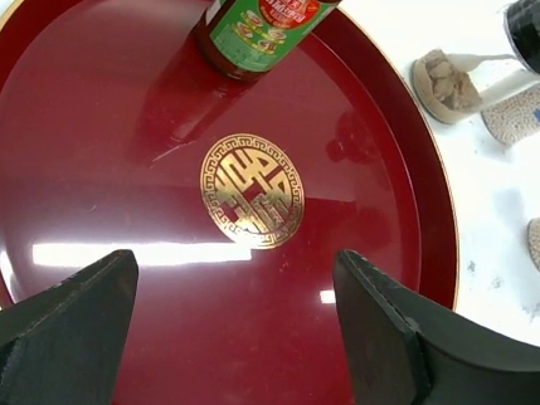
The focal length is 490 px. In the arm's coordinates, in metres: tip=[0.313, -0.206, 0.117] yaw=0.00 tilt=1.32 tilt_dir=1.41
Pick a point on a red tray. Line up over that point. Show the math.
Red tray: pixel (105, 140)
Going straight down, the gripper lands at: (125, 311)
Gap right in the picture ≈ -0.019 m
Gap up in the picture ≈ 0.084 m
Picture right, in the arm's axes = (cos(yaw), sin(yaw)) = (cos(0.00), sin(0.00)) = (1.000, 0.000)
Picture up, in the arm's axes = (-sin(yaw), cos(yaw)) = (0.000, 1.000)
Move = gap right × picture right + gap up × picture up = -0.019 × (1.000, 0.000) + 0.084 × (0.000, 1.000) = (-0.019, 0.084) m
New position = tip + move = (0.313, -0.206) + (-0.019, 0.084) = (0.294, -0.122) m
Length of the move = √((-0.019)² + 0.084²) = 0.086 m
Already lined up (within 0.02 m)? 0.086 ≥ 0.02, so no
